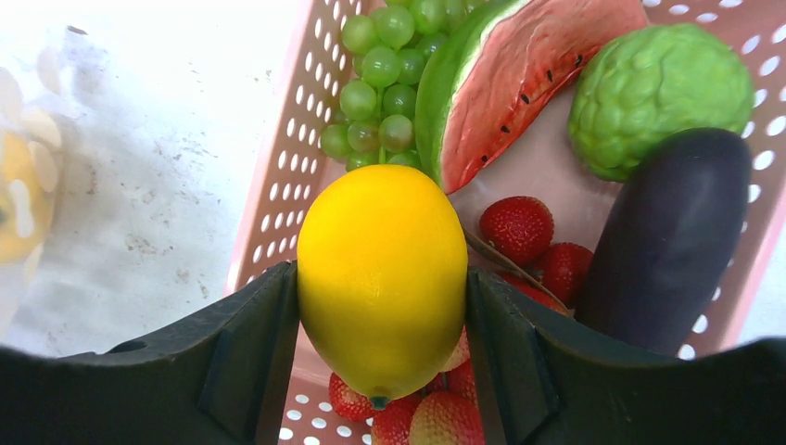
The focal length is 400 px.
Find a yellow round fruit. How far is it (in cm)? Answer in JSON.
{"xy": [380, 243], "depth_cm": 12.1}
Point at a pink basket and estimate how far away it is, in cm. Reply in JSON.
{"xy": [296, 171], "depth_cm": 19.9}
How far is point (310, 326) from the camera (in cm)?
12.9
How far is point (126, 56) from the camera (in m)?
0.250
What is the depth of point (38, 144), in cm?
22.6
